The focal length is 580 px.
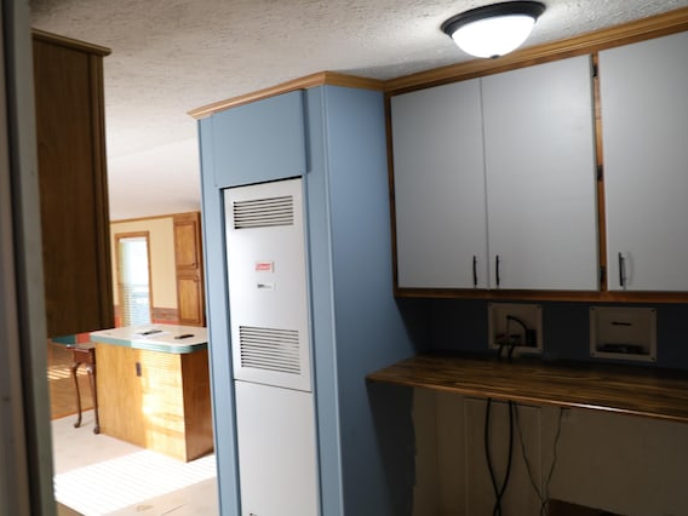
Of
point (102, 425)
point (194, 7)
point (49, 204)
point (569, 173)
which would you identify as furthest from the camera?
point (102, 425)

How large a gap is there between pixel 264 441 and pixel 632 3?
88.5 inches

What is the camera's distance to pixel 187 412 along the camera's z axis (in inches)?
169

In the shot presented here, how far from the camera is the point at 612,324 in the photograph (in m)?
2.39

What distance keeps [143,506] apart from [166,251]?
401 centimetres

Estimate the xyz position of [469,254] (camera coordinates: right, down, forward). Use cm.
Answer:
(52, -1, 239)

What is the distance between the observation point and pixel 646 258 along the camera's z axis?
200cm

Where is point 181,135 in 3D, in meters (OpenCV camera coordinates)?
(-0.97, -0.73, 3.44)

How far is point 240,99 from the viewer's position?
8.65ft

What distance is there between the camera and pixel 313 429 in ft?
8.22

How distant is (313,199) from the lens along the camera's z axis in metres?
2.42

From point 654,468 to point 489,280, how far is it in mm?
1004

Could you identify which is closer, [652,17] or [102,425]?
[652,17]

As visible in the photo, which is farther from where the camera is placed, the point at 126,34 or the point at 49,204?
the point at 126,34

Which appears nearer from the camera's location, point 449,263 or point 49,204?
point 49,204

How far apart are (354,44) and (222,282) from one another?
1.32 metres

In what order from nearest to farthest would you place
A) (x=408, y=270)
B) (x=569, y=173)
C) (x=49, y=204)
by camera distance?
(x=49, y=204) → (x=569, y=173) → (x=408, y=270)

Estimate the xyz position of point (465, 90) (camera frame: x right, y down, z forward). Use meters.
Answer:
(0.49, -0.68, 2.35)

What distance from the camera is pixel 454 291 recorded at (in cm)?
245

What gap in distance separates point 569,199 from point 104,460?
395 cm

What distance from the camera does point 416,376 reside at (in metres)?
2.41

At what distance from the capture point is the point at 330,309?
2394mm

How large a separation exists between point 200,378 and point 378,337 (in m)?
2.26
